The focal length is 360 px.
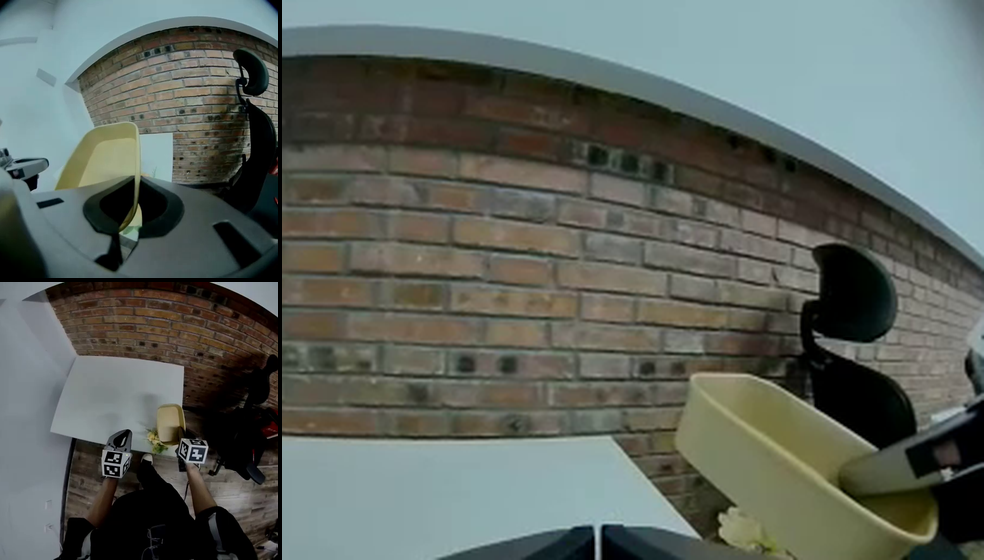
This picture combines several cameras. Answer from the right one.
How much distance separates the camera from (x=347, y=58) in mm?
501

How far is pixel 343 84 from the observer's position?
1.643ft

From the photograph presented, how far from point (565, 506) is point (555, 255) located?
1.415 ft

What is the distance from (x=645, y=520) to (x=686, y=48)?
2.524ft

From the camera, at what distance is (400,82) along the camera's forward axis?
0.545m

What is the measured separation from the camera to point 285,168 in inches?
18.09

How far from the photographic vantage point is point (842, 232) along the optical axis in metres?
1.014

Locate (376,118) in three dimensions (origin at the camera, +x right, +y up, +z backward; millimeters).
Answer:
(-429, 302, -529)

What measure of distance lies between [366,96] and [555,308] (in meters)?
0.517

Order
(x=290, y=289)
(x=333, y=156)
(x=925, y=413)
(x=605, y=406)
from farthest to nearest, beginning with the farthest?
(x=925, y=413), (x=605, y=406), (x=333, y=156), (x=290, y=289)

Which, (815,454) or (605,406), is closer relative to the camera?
(815,454)

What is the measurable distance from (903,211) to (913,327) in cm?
48.6

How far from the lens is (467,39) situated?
47.9cm

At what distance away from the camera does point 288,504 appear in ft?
0.930

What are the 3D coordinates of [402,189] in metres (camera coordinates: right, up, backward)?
(-0.384, 0.169, -0.550)

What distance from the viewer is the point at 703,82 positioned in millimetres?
629

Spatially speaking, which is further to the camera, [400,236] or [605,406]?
[605,406]

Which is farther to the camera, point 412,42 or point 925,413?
point 925,413

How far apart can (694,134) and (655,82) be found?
204mm

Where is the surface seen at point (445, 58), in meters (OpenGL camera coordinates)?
(-0.295, 0.382, -0.526)

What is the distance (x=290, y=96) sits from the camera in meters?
0.459

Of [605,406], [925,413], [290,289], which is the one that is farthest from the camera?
[925,413]

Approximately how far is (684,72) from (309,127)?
649 millimetres
